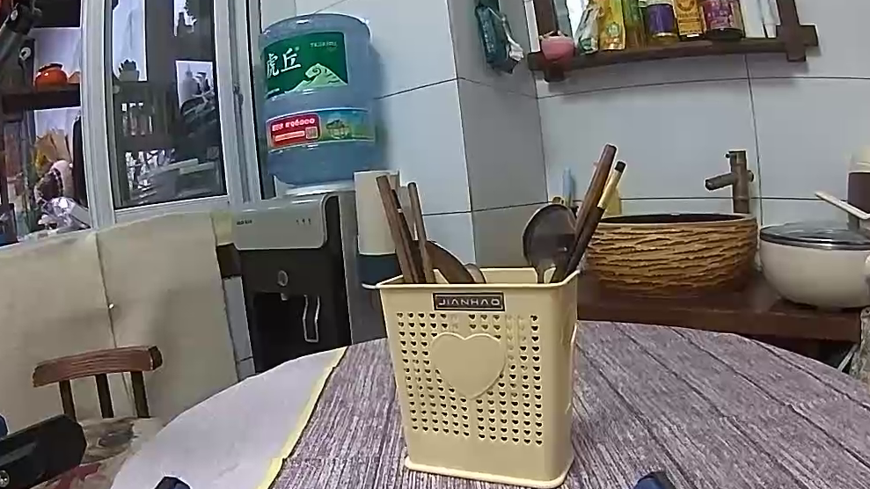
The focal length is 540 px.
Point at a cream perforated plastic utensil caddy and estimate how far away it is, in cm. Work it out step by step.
Pixel: (480, 357)
Opposite edges: (395, 375), (572, 378)
Size in pixels = √((572 − 395)² + (378 − 375)²) = 177 px
True size ≈ 13.3 cm
Depth = focal length × true size / size in pixels = 540 × 13.3 / 177 = 40.6 cm
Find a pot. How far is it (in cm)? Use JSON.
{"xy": [813, 262], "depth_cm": 69.0}
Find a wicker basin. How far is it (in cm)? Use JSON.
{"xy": [661, 250], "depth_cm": 88.6}
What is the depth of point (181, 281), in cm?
113.8
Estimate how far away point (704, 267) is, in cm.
87.3
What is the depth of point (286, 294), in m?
1.157
